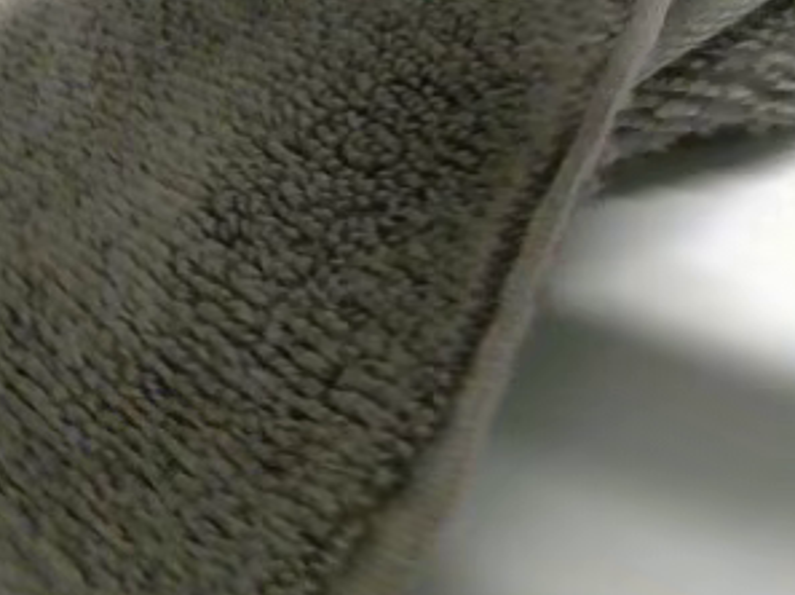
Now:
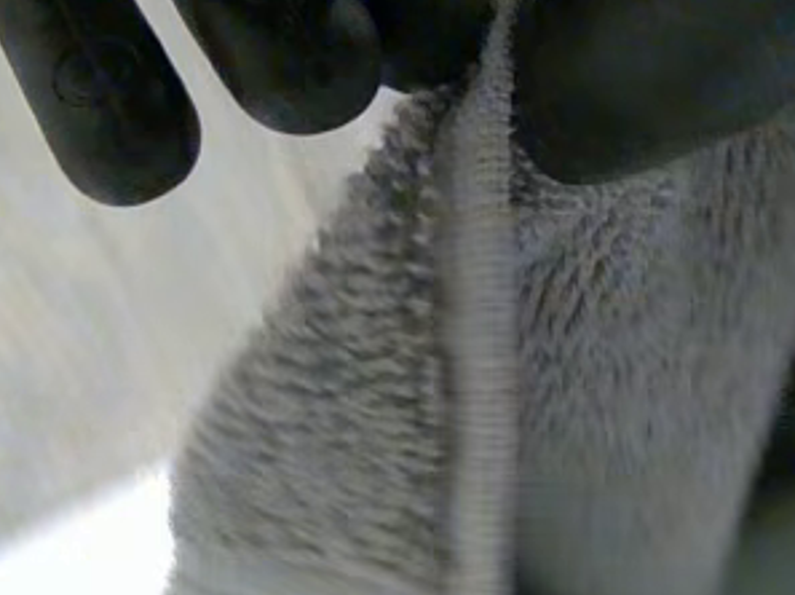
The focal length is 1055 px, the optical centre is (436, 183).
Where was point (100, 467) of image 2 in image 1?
out of view
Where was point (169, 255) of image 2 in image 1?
out of view
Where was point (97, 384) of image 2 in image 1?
out of view
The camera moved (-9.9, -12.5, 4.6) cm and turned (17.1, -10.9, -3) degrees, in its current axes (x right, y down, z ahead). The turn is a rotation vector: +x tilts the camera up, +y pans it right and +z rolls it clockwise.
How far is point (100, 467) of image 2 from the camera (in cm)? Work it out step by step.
In image 1: out of view, so can't triangulate
Depth ≈ 59.1 cm
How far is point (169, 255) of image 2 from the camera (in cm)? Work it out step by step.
In image 1: out of view, so can't triangulate
Depth ≈ 60.6 cm
